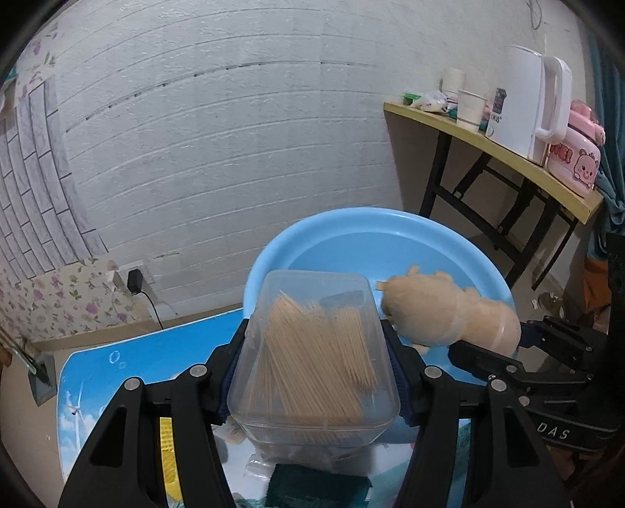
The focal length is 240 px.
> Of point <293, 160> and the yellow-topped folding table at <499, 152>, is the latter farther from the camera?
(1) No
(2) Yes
(1) No
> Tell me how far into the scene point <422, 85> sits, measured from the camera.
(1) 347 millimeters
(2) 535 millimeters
(2) 535 millimeters
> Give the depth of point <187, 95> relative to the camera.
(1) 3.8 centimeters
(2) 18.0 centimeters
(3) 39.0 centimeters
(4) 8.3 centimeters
(3) 39.0 centimeters
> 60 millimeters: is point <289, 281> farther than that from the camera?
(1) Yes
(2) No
(1) Yes
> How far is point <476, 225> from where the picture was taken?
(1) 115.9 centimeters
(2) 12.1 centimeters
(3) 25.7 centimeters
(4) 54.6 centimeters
(4) 54.6 centimeters
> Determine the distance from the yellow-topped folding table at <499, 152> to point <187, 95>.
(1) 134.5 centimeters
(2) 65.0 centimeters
(2) 65.0 centimeters
